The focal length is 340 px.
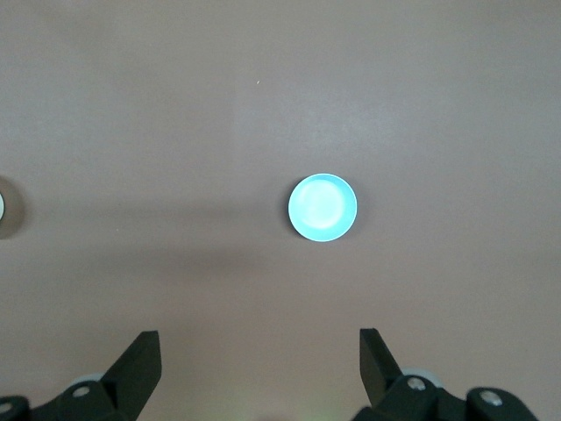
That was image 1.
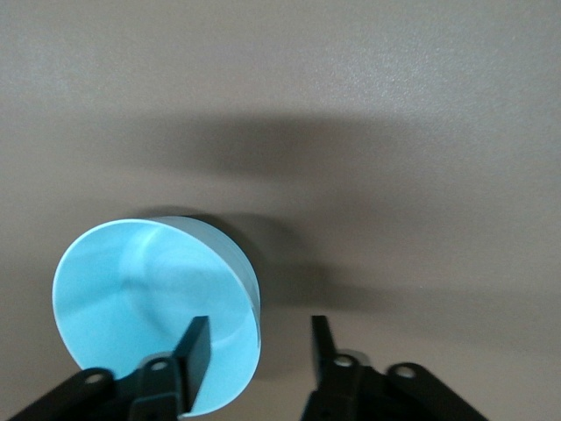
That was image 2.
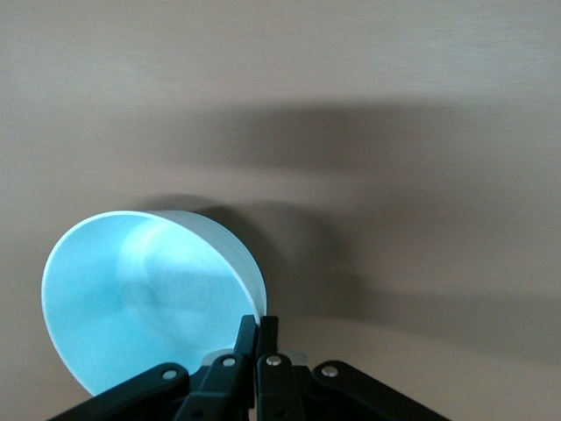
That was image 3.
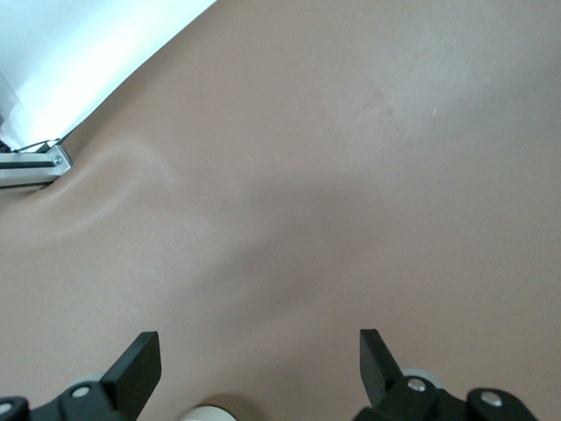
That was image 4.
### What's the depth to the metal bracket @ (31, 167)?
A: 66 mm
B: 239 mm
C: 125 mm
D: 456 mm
D: 456 mm

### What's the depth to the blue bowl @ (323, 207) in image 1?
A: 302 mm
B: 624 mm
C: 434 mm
B: 624 mm

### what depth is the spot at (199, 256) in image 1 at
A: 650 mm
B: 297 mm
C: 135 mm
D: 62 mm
A: 650 mm

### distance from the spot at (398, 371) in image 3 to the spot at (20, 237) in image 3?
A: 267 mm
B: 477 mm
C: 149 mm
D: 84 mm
A: 267 mm

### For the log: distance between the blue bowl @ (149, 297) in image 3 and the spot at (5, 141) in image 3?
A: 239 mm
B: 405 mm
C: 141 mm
C: 141 mm

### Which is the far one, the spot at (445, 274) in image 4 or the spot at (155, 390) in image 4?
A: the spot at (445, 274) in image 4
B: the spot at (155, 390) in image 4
B: the spot at (155, 390) in image 4

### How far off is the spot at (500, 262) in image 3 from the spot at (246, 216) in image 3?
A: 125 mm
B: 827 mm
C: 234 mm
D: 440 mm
A: 125 mm

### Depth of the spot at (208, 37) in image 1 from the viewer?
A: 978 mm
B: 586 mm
B: 586 mm

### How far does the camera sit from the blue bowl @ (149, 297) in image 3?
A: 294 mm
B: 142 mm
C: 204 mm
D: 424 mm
C: 204 mm

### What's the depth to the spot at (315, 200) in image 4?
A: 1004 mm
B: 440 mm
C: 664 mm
B: 440 mm

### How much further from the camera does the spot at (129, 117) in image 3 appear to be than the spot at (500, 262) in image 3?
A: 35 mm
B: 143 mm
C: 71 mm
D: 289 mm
A: 35 mm

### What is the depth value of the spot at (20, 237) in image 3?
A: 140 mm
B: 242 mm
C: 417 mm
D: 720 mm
B: 242 mm

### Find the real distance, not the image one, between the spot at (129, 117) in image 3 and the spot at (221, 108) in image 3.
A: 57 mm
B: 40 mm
A: 57 mm

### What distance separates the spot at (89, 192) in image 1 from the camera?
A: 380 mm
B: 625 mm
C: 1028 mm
B: 625 mm

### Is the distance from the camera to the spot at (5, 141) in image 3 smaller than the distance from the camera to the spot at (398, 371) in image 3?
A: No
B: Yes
A: No

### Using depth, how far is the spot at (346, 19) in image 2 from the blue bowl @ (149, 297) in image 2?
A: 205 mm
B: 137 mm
A: 205 mm

